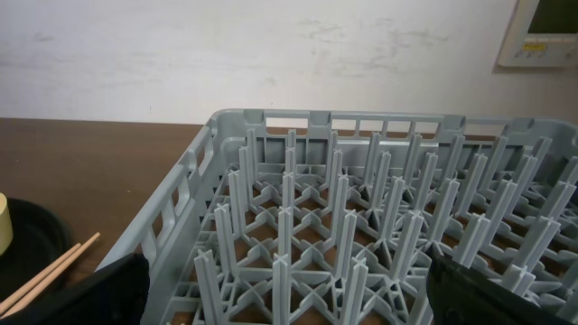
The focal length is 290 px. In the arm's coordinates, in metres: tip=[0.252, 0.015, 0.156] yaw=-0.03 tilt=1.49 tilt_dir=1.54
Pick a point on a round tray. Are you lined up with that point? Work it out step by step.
Round tray: at (41, 242)
Going straight down, the gripper lands: below the image
Error right in the image ≈ -0.271 m
Error up in the image ≈ 0.169 m
Image right, in the arm's axes = (cos(yaw), sin(yaw)) = (cos(-0.03), sin(-0.03)) = (1.000, -0.030)
Image up, in the arm's axes = (-sin(yaw), cos(yaw)) = (0.030, 1.000)
Move = error right × image right + error up × image up = -0.271 × (1.000, -0.030) + 0.169 × (0.030, 1.000) = (-0.266, 0.177) m
Target = tip + move = (0.252, 0.015) + (-0.266, 0.177) = (-0.014, 0.192) m
Distance to move = √((-0.266)² + 0.177²) = 0.320 m
Lined up (within 0.02 m)? 0.320 ≥ 0.02, so no
